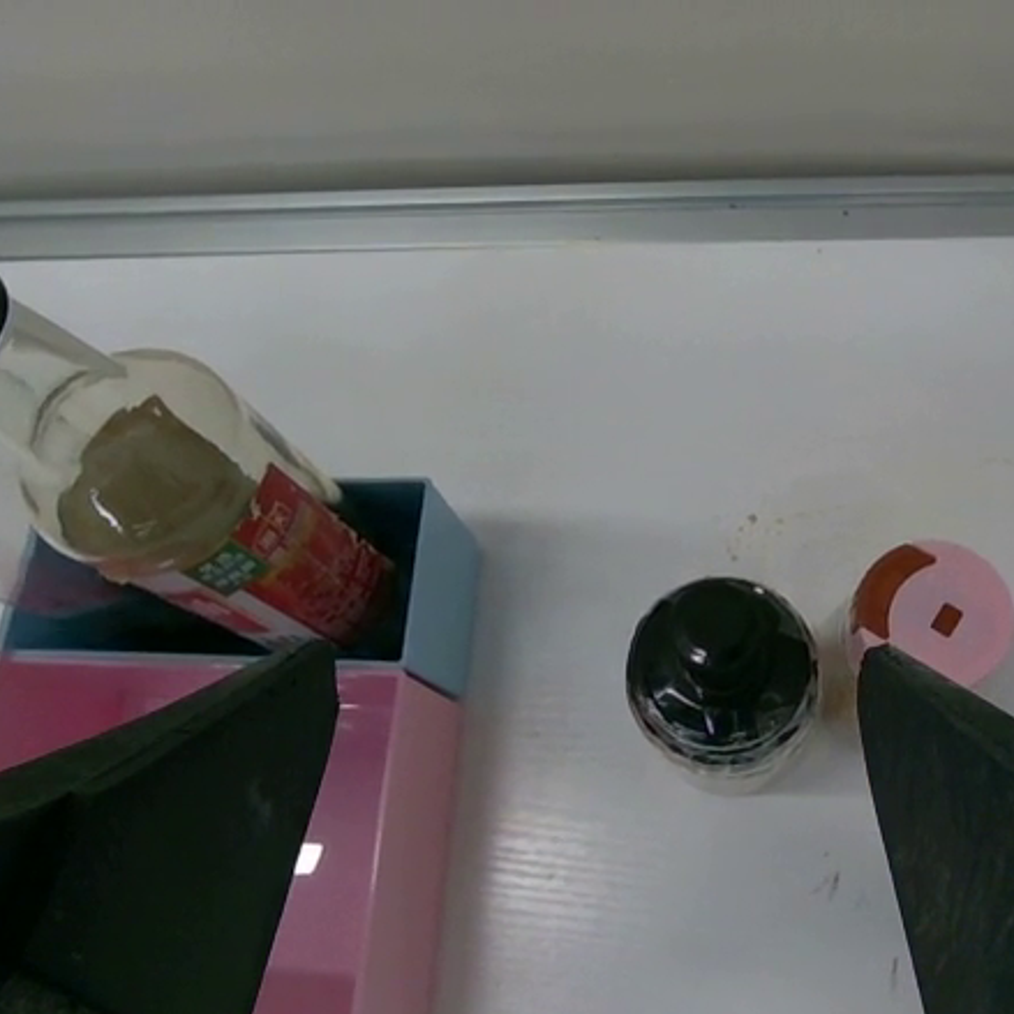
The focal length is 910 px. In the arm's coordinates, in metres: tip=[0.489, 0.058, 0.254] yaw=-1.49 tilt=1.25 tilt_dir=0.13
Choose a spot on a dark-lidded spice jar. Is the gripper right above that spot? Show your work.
Dark-lidded spice jar: pixel (724, 677)
Spot straight below the gripper: (696, 807)
Gap right in the picture ≈ 0.018 m
Gap up in the picture ≈ 0.021 m
Picture right, in the arm's axes = (cos(yaw), sin(yaw)) = (cos(-1.49), sin(-1.49)) = (0.081, -0.997)
Picture up, in the arm's axes = (-sin(yaw), cos(yaw)) = (0.997, 0.081)
Move = gap right × picture right + gap up × picture up = 0.018 × (0.081, -0.997) + 0.021 × (0.997, 0.081) = (0.022, -0.016) m
New position = tip + move = (0.489, 0.058) + (0.022, -0.016) = (0.511, 0.042) m
Distance to move = √(0.022² + (-0.016)²) = 0.027 m
Lined up (within 0.02 m)? 0.027 ≥ 0.02, so no
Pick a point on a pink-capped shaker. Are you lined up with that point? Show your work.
Pink-capped shaker: pixel (934, 613)
Spot straight below the gripper: (696, 807)
Gap right in the picture ≈ 0.080 m
Gap up in the picture ≈ 0.045 m
Picture right, in the arm's axes = (cos(yaw), sin(yaw)) = (cos(-1.49), sin(-1.49)) = (0.081, -0.997)
Picture up, in the arm's axes = (-sin(yaw), cos(yaw)) = (0.997, 0.081)
Move = gap right × picture right + gap up × picture up = 0.080 × (0.081, -0.997) + 0.045 × (0.997, 0.081) = (0.051, -0.076) m
New position = tip + move = (0.489, 0.058) + (0.051, -0.076) = (0.540, -0.018) m
Distance to move = √(0.051² + (-0.076)²) = 0.092 m
Lined up (within 0.02 m)? 0.092 ≥ 0.02, so no
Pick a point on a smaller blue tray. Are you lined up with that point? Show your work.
Smaller blue tray: pixel (444, 592)
Spot straight below the gripper: (696, 807)
Gap right in the picture ≈ -0.095 m
Gap up in the picture ≈ 0.079 m
Picture right, in the arm's axes = (cos(yaw), sin(yaw)) = (cos(-1.49), sin(-1.49)) = (0.081, -0.997)
Picture up, in the arm's axes = (-sin(yaw), cos(yaw)) = (0.997, 0.081)
Move = gap right × picture right + gap up × picture up = -0.095 × (0.081, -0.997) + 0.079 × (0.997, 0.081) = (0.071, 0.101) m
New position = tip + move = (0.489, 0.058) + (0.071, 0.101) = (0.560, 0.159) m
Distance to move = √(0.071² + 0.101²) = 0.123 m
Lined up (within 0.02 m)? 0.123 ≥ 0.02, so no
